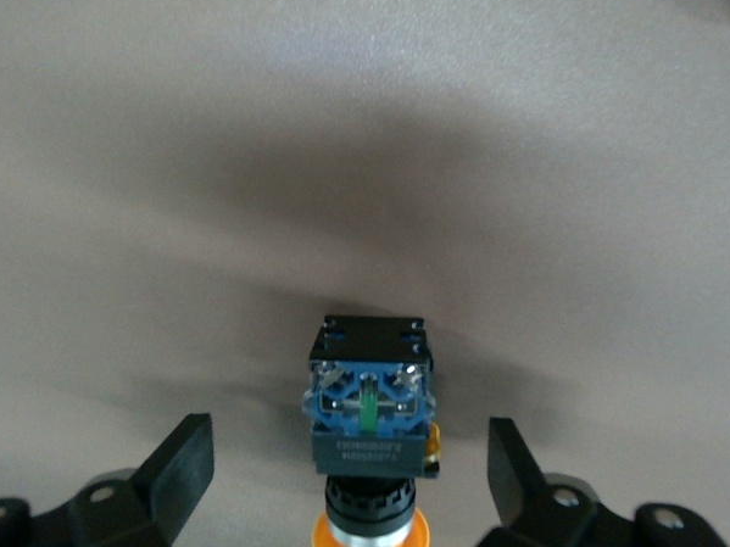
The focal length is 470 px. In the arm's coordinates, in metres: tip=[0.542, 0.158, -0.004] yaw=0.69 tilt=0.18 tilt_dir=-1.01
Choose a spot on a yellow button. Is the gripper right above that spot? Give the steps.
Yellow button: at (368, 431)
Going straight down, the gripper lands at: (354, 428)
Gap right in the image ~ 0.007 m
Gap up in the image ~ 0.019 m
Image right, in the arm's axes = (cos(yaw), sin(yaw)) = (cos(0.69), sin(0.69)) = (0.771, 0.637)
Image up, in the arm's axes = (-sin(yaw), cos(yaw)) = (-0.637, 0.771)
Move = gap right * image right + gap up * image up = 0.007 * (0.771, 0.637) + 0.019 * (-0.637, 0.771) = (-0.007, 0.019) m
New position = tip + move = (0.542, 0.158) + (-0.007, 0.019) = (0.535, 0.177) m
Distance to move = sqrt((-0.007)**2 + 0.019**2) = 0.02025 m
Lined up (within 0.02 m)? 0.02025 >= 0.02, so no
